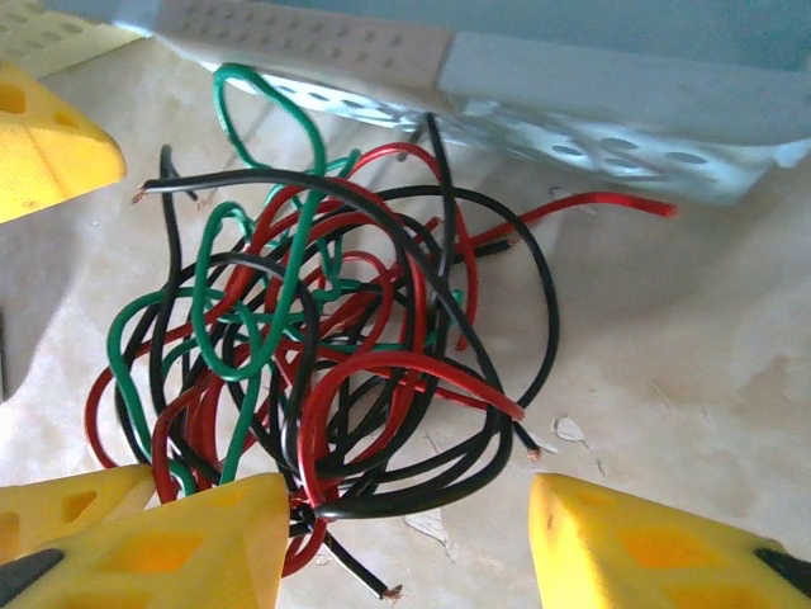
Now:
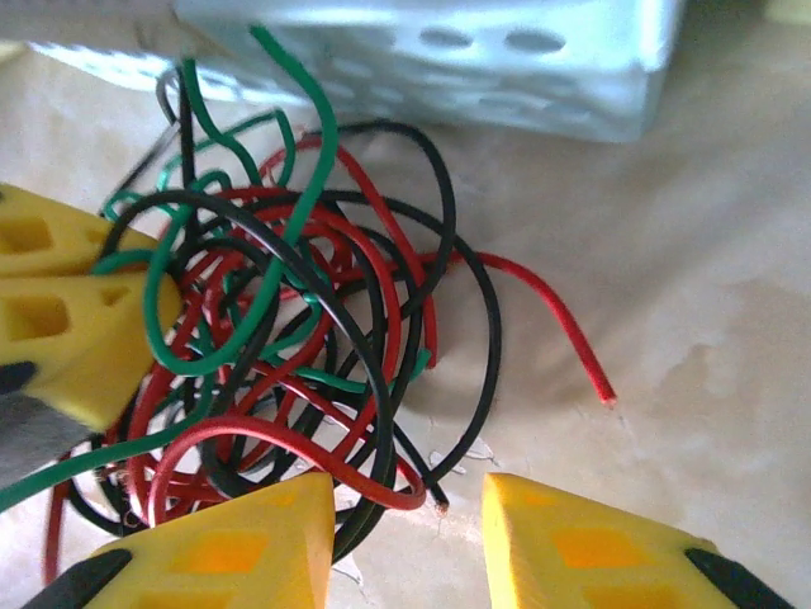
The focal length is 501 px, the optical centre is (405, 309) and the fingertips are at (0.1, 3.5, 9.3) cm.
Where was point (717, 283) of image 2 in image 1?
[800, 304]
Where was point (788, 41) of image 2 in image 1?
out of view
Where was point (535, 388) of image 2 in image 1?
[627, 382]
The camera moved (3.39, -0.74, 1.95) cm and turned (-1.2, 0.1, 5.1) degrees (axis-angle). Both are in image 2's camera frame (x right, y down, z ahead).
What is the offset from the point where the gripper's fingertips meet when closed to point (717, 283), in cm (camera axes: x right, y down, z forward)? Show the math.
Same point in image 1: (800, 304)
Lens distortion: small
Without the rotation = (800, 304) rotated by (1.2, -0.1, -5.1) degrees = (797, 258)
Disparity in x = 797 - 717 = 80 px
Pixels from centre = 797 - 405 = 392 px
Depth = (focal length × move right - pixels from centre × move ahead) / disparity = (501 × 3.39 - 392 × 1.95) / 80 = (1698.39 - 764.4) / 80 = 933.99 / 80 = 11.7 cm
Right of the camera = (x - centre x) × depth / focal length = (717 - 405) × 11.7 / 501 = 7.3 cm
Down from the camera = (y - centre y) × depth / focal length = (283 - 309) × 11.7 / 501 = -0.6 cm
Offset = (right, down, depth) - fingertips = (7.3, -0.6, 11.7) - (0.1, 3.5, 9.3) = (7.2, -4.1, 2.4) cm
If I closed now, would that point be between the fingertips? no
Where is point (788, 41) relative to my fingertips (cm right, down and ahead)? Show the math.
Same point in image 1: out of view, so can't triangulate
Estimated depth ≈ 10.7 cm
Right of the camera = (x - centre x) × depth / focal length = (788 - 405) × 10.7 / 501 = 8.2 cm
Down from the camera = (y - centre y) × depth / focal length = (41 - 309) × 10.7 / 501 = -5.7 cm
Offset = (right, down, depth) - fingertips = (8.2, -5.7, 10.7) - (0.1, 3.5, 9.3) = (8.1, -9.2, 1.4) cm
If I closed now, would that point be between the fingertips? no
